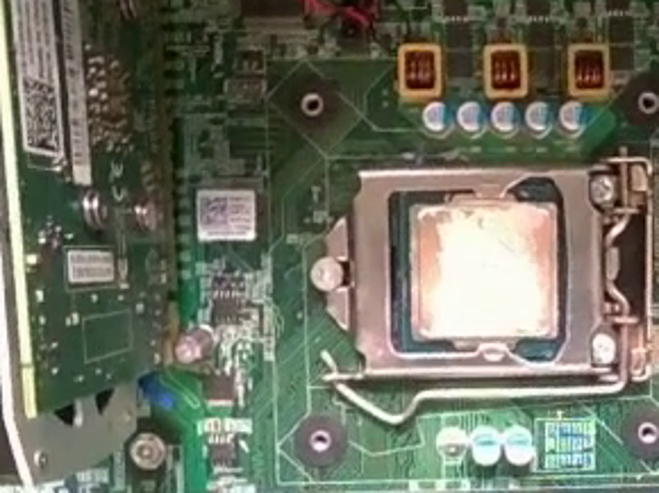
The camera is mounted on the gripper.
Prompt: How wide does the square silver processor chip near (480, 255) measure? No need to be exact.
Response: 0.03m

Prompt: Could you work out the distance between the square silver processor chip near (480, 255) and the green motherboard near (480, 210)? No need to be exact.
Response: 0.01m

